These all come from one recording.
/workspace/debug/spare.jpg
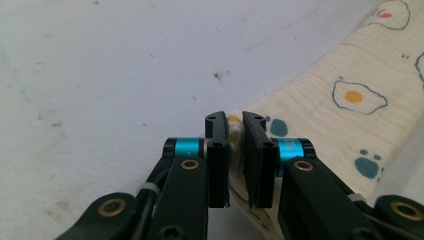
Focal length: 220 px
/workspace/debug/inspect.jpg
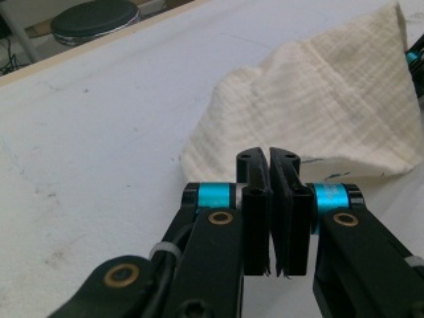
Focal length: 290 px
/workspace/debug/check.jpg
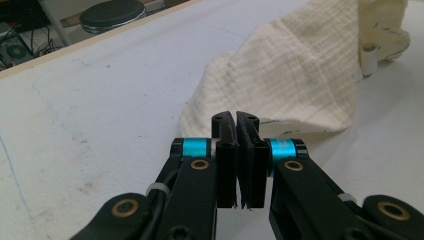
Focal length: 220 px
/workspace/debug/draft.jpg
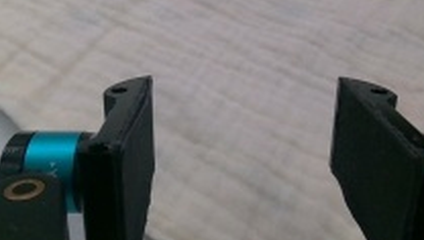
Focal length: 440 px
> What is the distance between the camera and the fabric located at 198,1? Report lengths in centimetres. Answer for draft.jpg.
about 21.2 centimeters
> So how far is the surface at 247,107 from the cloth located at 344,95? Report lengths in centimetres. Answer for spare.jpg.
about 6.6 centimeters
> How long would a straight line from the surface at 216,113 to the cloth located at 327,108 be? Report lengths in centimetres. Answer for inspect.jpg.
about 7.5 centimeters
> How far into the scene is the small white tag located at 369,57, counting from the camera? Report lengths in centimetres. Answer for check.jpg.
about 25.0 centimeters
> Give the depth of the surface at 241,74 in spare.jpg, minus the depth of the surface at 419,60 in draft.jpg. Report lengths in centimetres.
-3.5 centimeters
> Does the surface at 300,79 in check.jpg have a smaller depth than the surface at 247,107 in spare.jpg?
nope
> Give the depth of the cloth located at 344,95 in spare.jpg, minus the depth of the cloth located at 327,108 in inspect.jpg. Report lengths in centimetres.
-4.2 centimeters
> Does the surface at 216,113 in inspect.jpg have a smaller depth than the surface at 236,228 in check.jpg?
nope
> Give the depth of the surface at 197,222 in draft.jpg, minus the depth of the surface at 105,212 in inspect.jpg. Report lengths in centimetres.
-6.0 centimeters
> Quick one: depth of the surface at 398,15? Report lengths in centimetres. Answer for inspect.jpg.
about 19.6 centimeters
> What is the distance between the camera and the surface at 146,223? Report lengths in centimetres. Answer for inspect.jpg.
about 19.3 centimeters
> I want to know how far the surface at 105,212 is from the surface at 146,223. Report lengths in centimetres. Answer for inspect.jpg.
about 3.2 centimeters
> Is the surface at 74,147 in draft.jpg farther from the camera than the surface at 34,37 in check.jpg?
nope
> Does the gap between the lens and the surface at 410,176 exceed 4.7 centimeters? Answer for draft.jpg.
yep
